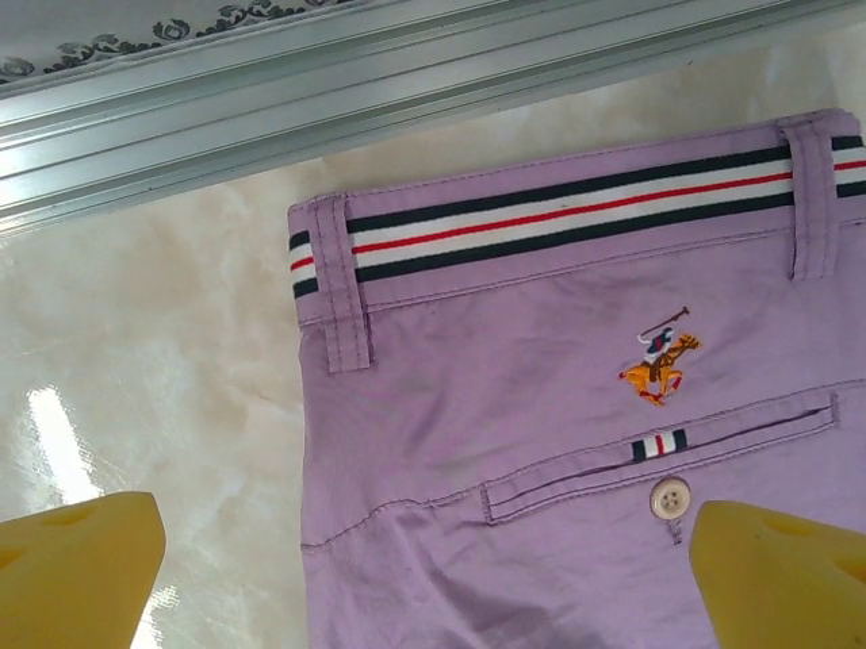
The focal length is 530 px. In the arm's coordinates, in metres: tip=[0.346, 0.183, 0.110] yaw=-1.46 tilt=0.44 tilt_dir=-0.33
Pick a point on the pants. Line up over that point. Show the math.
Pants: at (541, 407)
Where the gripper would land: (375, 411)
Gap right in the image ≈ 0.060 m
Gap up in the image ≈ 0.000 m
Image right, in the arm's axes = (cos(yaw), sin(yaw)) = (cos(-1.46), sin(-1.46)) = (0.111, -0.994)
Image up, in the arm's axes = (-sin(yaw), cos(yaw)) = (0.994, 0.111)
Move = gap right × image right + gap up × image up = 0.060 × (0.111, -0.994) + 0.000 × (0.994, 0.111) = (0.007, -0.060) m
New position = tip + move = (0.346, 0.183) + (0.007, -0.060) = (0.353, 0.123) m
Length of the move = √(0.007² + (-0.060)²) = 0.060 m
Lined up already (within 0.02 m)? 0.060 ≥ 0.02, so no
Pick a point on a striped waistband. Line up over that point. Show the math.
Striped waistband: at (568, 218)
Where the gripper would land: (375, 411)
Gap right in the image ≈ 0.069 m
Gap up in the image ≈ 0.069 m
Image right, in the arm's axes = (cos(yaw), sin(yaw)) = (cos(-1.46), sin(-1.46)) = (0.111, -0.994)
Image up, in the arm's axes = (-sin(yaw), cos(yaw)) = (0.994, 0.111)
Move = gap right × image right + gap up × image up = 0.069 × (0.111, -0.994) + 0.069 × (0.994, 0.111) = (0.076, -0.061) m
New position = tip + move = (0.346, 0.183) + (0.076, -0.061) = (0.422, 0.122) m
Length of the move = √(0.076² + (-0.061)²) = 0.097 m
Lined up already (within 0.02 m)? 0.097 ≥ 0.02, so no
